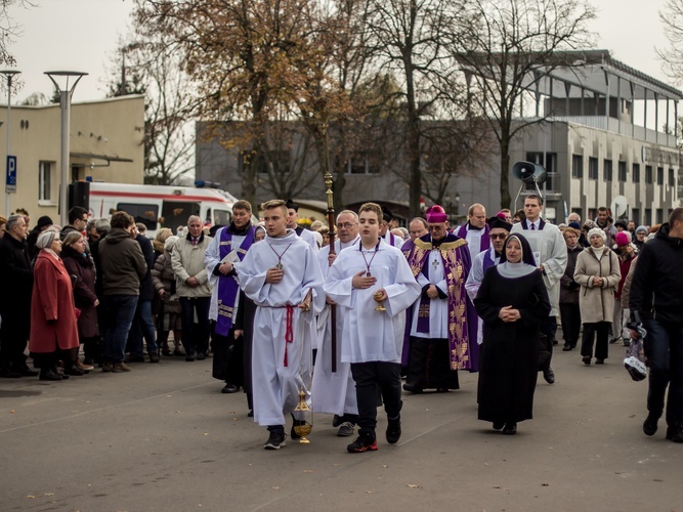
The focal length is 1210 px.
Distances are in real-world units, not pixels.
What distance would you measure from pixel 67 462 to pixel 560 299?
1087 cm

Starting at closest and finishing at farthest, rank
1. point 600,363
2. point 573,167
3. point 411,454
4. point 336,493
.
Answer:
point 336,493, point 411,454, point 600,363, point 573,167

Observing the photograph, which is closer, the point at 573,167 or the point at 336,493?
the point at 336,493

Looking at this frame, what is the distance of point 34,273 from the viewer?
46.4ft

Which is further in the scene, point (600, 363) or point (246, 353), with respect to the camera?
point (600, 363)

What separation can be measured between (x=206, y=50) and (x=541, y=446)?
20047 millimetres

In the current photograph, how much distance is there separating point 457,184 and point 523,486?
5992 cm

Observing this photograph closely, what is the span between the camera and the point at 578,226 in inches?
823

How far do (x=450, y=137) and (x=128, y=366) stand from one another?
2598cm

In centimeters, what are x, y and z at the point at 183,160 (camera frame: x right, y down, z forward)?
(-718, -436, 5511)

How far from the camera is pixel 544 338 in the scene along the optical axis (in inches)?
506

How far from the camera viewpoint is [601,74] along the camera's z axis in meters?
73.7

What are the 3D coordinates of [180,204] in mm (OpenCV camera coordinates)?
(-4093, -1317, 30810)

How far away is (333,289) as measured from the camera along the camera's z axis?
9.58 metres

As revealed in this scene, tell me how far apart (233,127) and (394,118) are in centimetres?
1240

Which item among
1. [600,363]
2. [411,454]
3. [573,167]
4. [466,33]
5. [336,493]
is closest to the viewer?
[336,493]

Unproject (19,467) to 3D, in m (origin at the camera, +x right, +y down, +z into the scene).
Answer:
(-2.33, 1.53, 8.78)

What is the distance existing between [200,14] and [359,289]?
65.7 ft

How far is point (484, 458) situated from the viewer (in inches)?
356

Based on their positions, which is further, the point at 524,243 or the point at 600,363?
the point at 600,363

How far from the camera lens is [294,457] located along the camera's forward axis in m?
9.09

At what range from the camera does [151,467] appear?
8731 mm

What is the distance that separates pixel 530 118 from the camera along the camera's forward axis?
58.7 m
